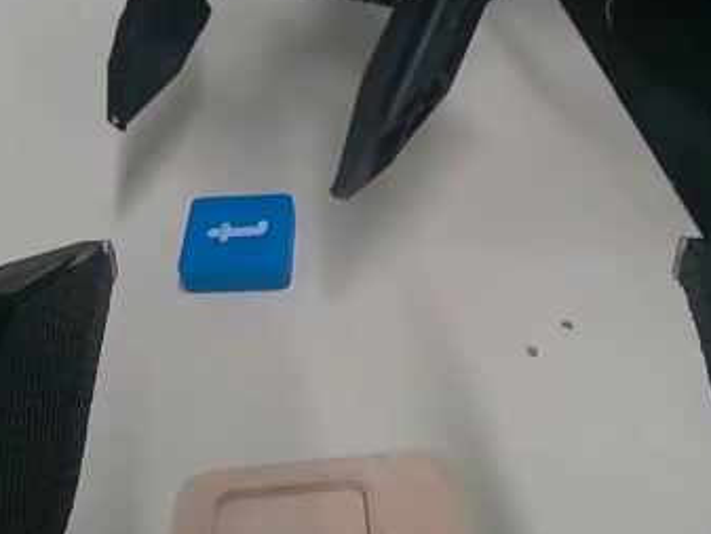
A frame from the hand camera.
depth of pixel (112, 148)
28.5cm
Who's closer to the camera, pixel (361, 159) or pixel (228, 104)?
pixel (361, 159)
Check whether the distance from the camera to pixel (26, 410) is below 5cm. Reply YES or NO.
NO
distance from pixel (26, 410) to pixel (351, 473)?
11.9cm
